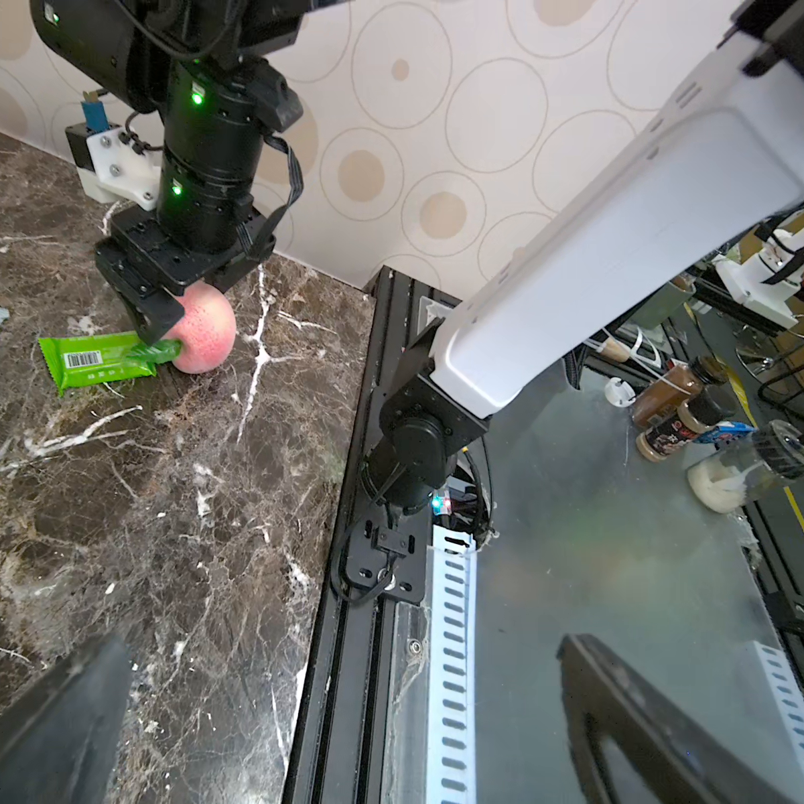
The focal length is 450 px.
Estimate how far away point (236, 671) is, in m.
0.303
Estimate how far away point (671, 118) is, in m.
0.200
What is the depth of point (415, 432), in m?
0.318
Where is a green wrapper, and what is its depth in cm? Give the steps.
Position in the image: (97, 358)
Edge pixels: (47, 367), (175, 357)
Apparent span = sqrt((175 - 47)^2 + (367 - 357)^2) = 128 px
Real span: about 10.2 cm
Depth = focal length * real span / apparent span = 450 * 10.2 / 128 = 35.9 cm
